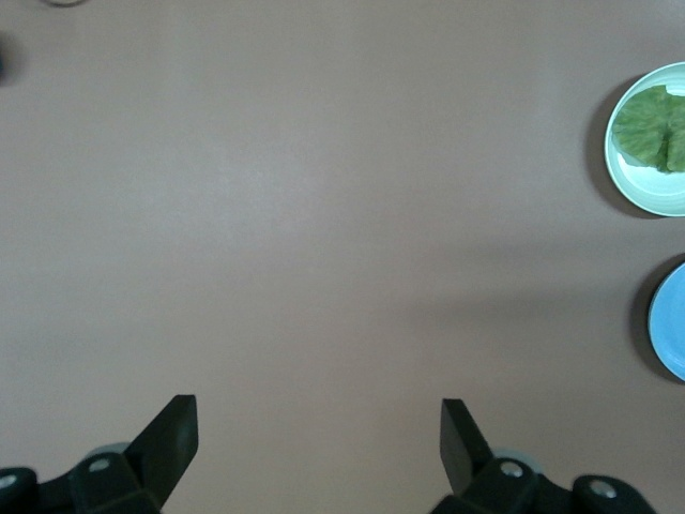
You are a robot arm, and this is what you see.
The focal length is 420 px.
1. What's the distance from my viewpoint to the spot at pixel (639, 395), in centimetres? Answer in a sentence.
The distance between the lens and the spot at pixel (639, 395) is 60.2 centimetres.
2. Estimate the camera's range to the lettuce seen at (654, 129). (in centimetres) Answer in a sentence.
The z-distance from the camera to the lettuce seen at (654, 129) is 54.5 centimetres.
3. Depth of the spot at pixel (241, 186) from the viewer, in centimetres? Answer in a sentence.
The spot at pixel (241, 186) is at a depth of 60.0 centimetres.
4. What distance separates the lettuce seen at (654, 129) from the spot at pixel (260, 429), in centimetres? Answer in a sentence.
The vector from the lettuce seen at (654, 129) to the spot at pixel (260, 429) has a length of 69.9 centimetres.
